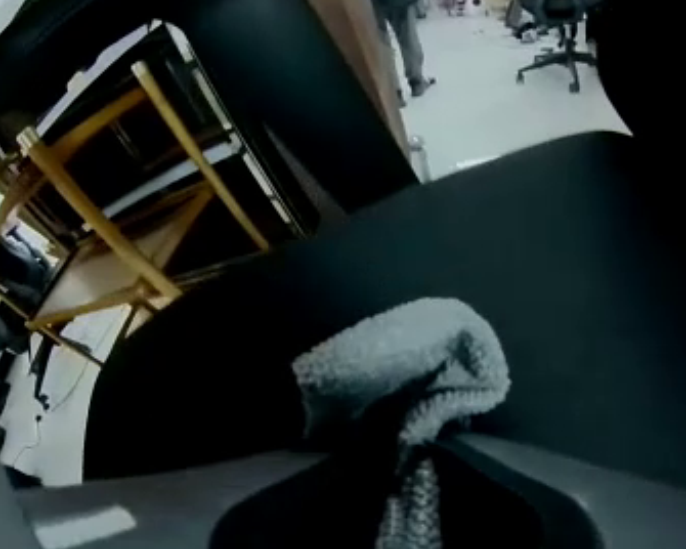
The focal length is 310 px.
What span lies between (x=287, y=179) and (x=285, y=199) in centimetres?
4.9

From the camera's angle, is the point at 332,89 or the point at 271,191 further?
the point at 271,191

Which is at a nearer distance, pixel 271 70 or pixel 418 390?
pixel 418 390

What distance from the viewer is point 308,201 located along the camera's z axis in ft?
2.50

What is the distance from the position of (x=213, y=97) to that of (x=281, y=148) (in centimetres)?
17.1

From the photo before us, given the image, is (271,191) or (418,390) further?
(271,191)

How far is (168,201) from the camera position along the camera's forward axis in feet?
2.18

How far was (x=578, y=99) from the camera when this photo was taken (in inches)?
50.04

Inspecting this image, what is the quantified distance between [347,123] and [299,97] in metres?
0.03

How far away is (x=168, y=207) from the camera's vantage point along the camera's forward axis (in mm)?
661

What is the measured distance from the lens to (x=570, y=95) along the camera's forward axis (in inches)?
52.04

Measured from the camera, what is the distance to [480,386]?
92 millimetres

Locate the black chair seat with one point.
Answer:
(621, 281)

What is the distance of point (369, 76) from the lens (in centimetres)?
52.7

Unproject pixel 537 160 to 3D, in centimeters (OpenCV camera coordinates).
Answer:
(11.9, -7.3, 16.1)

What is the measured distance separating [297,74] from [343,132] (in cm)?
4.1

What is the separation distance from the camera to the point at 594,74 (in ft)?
4.56

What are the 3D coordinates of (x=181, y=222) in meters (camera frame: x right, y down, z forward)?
(-0.295, -0.092, 0.552)

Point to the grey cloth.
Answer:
[400, 363]
